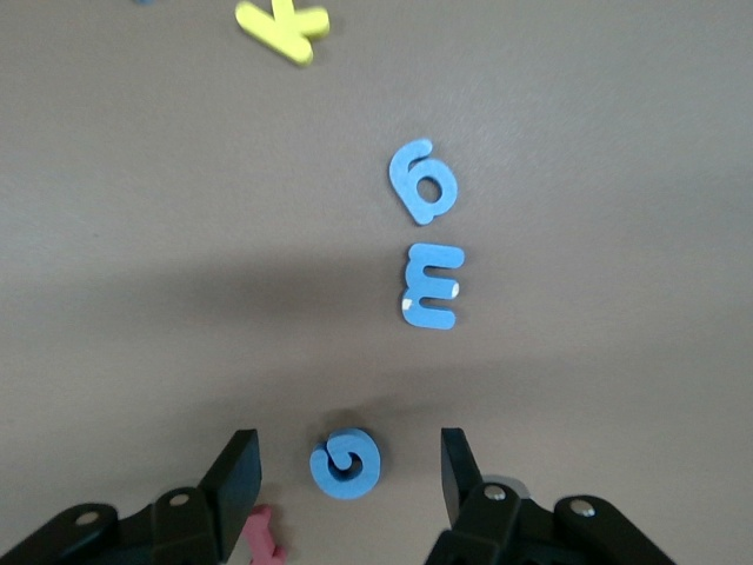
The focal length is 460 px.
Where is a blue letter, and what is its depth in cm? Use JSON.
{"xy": [425, 256], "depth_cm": 19.5}
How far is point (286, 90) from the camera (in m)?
0.191
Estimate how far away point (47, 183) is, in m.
0.195
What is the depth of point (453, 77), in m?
0.191
